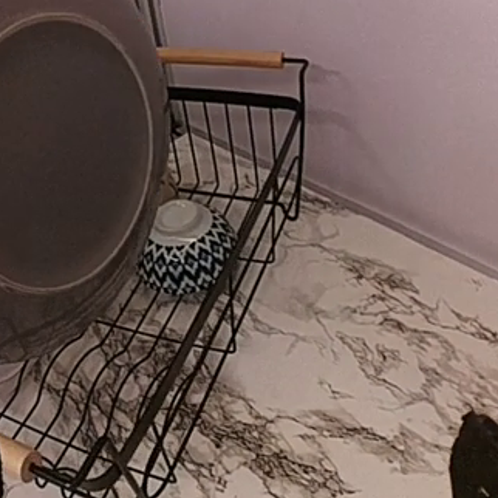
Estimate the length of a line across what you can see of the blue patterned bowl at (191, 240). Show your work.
True size ≈ 9.5 cm
Edge pixels: (171, 294), (203, 207)
Size in pixels = √((203 − 171)² + (294 − 207)²) = 93 px
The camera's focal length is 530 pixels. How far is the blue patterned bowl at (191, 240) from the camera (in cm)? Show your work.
Distance = focal length × true size ÷ size in pixels = 530 × 9.5 ÷ 93 = 54.1 cm
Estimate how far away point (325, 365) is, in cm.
47.0
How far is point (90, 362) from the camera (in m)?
0.50
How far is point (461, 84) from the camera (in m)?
0.47
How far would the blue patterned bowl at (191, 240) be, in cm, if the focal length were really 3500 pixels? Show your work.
Distance = focal length × true size ÷ size in pixels = 3500 × 9.5 ÷ 93 = 357.5 cm
